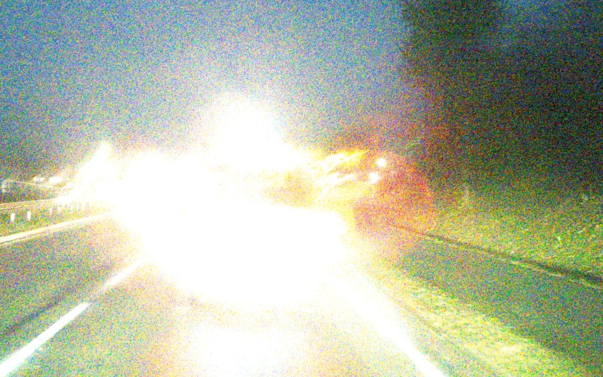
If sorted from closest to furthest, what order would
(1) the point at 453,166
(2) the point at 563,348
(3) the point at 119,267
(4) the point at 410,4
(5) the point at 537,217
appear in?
(2) the point at 563,348 → (3) the point at 119,267 → (5) the point at 537,217 → (4) the point at 410,4 → (1) the point at 453,166

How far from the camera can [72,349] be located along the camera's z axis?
737 cm

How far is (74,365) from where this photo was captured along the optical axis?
6927mm

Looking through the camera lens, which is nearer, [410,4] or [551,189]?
[551,189]

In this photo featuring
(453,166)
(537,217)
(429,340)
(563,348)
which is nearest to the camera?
(563,348)

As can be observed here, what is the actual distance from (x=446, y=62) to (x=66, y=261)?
1996 cm

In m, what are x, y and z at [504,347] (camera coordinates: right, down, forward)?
(1.76, 1.32, 7.24)

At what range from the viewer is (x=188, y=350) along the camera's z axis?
880 centimetres

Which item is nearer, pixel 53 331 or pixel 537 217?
pixel 53 331

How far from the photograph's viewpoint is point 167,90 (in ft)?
23.3

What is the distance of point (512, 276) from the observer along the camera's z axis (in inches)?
507

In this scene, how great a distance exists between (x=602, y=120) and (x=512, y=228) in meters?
3.45

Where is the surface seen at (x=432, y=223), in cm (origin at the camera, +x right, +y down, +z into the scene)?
(452, 116, 2870)

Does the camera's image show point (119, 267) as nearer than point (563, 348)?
No

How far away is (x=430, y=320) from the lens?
8852 mm

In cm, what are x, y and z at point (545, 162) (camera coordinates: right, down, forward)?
(669, -67, 2285)

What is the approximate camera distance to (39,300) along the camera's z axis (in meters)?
10.4

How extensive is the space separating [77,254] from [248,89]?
10012 millimetres

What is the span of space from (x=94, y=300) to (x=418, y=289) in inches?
169

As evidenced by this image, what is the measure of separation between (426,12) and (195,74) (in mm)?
22027

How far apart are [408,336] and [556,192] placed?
15255 millimetres

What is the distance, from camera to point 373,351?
306 inches

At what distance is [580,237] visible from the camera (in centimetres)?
1793
